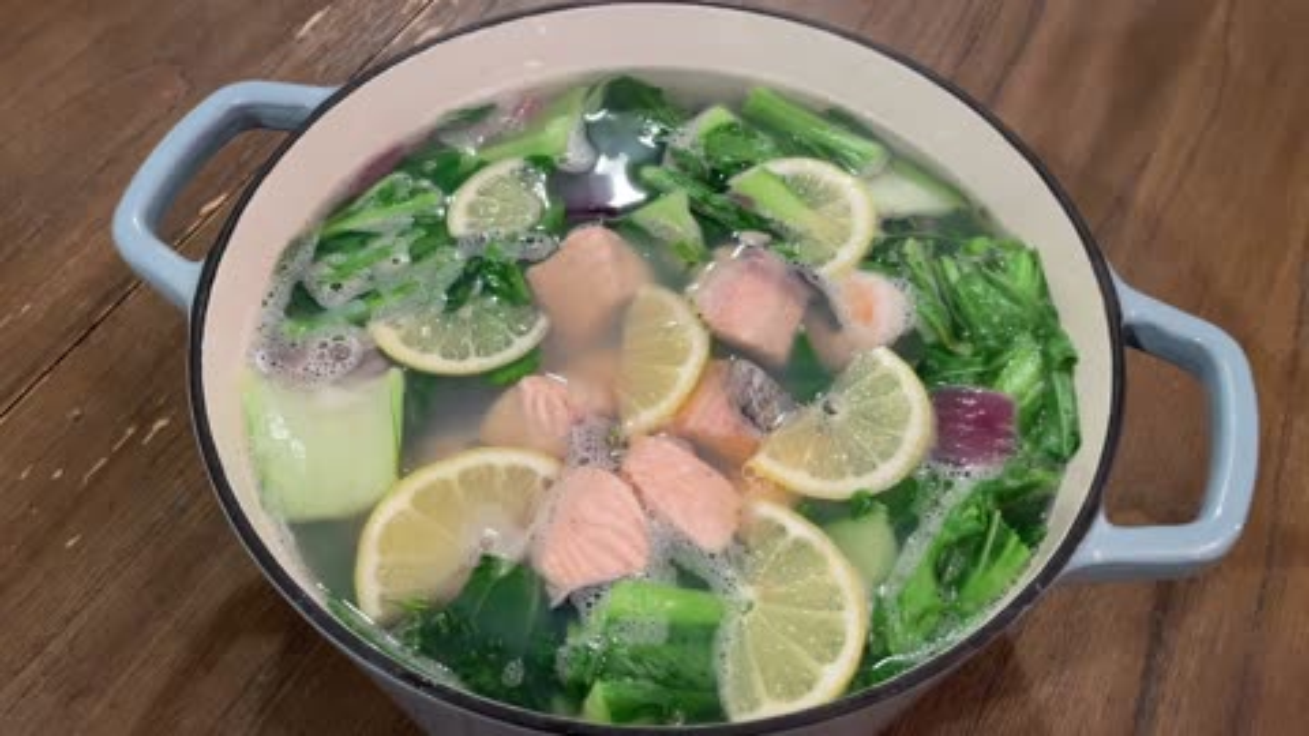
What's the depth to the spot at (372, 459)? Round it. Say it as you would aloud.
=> sixty-two centimetres
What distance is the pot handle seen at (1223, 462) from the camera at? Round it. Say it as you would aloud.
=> fifty-seven centimetres
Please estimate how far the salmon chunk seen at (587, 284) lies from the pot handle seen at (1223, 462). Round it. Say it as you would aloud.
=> twenty-one centimetres
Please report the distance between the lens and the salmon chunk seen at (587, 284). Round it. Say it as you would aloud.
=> sixty-seven centimetres
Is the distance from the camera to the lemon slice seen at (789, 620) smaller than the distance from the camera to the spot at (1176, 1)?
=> yes
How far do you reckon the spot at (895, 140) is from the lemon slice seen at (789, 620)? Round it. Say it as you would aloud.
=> twenty centimetres
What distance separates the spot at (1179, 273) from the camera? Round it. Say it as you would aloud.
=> seventy-five centimetres
